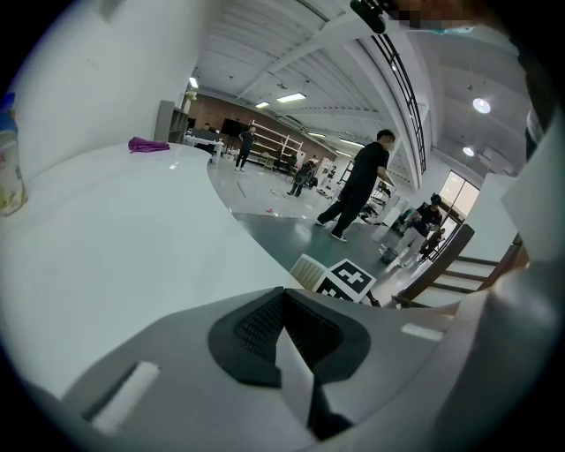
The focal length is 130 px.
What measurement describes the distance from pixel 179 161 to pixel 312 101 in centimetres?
432.9

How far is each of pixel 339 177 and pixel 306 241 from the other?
15.979 ft

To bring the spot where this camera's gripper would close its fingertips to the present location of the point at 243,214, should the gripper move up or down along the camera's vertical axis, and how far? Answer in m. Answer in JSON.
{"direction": "up", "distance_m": 0.162}

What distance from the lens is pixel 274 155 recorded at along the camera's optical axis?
18.148 feet

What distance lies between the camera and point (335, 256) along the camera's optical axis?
1.773 meters

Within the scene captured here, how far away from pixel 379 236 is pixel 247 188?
3.859 metres

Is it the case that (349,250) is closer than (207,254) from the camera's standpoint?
No

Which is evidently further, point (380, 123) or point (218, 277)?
point (380, 123)

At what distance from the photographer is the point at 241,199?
2.556 metres

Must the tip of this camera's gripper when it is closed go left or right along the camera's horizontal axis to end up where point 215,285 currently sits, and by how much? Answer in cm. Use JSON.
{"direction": "left", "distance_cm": 7.5}

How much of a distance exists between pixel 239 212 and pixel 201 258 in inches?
83.96

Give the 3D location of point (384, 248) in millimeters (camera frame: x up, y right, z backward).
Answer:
(-623, 2509, -2725)

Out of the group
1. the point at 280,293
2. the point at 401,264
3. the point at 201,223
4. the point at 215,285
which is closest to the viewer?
the point at 280,293

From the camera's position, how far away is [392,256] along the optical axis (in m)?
2.093

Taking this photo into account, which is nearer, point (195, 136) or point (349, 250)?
point (349, 250)

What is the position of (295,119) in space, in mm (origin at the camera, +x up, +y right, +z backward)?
(4505, 616, -4911)

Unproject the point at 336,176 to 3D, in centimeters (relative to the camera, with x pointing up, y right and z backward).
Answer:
(211.3, 250.3, -554.2)

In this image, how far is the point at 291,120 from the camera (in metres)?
4.757

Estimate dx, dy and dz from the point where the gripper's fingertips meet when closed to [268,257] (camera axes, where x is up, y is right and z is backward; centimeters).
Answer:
(0.5, -2.5, -7.4)

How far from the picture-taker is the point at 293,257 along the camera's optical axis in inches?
56.93

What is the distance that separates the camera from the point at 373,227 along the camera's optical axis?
12.746 feet

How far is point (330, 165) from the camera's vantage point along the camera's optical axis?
17.859ft

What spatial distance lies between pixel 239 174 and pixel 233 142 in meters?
2.204

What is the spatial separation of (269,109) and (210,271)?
6.465 metres

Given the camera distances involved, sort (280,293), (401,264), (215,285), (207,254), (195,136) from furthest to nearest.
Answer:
(195,136) > (401,264) > (207,254) > (215,285) > (280,293)

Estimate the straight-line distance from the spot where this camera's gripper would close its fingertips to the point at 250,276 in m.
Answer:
0.059

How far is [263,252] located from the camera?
0.615ft
